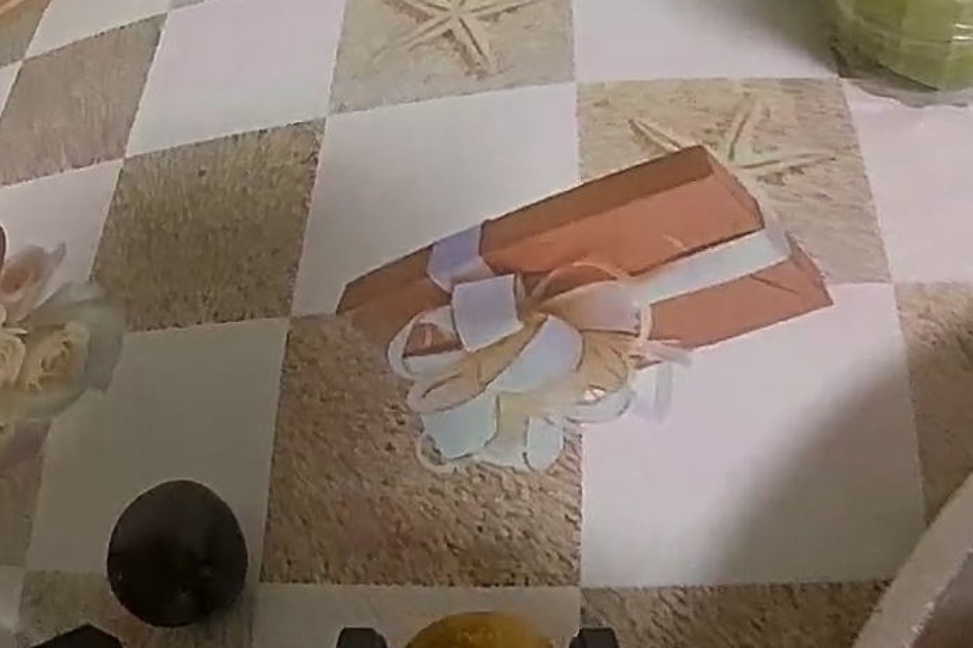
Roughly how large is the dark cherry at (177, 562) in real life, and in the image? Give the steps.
Physical size ≈ 2.8 cm
Edges: (149, 490), (200, 619)
Size in pixels = √((200 − 149)² + (619 − 490)²) = 139 px
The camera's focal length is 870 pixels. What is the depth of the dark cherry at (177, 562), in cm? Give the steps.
Distance = focal length × physical size ÷ size in pixels = 870 × 2.8 ÷ 139 = 17.5 cm
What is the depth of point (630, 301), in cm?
17.8
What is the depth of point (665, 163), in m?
0.189
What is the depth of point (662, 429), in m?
0.167
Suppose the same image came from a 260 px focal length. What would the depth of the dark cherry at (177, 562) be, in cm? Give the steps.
Distance = focal length × physical size ÷ size in pixels = 260 × 2.8 ÷ 139 = 5.2 cm
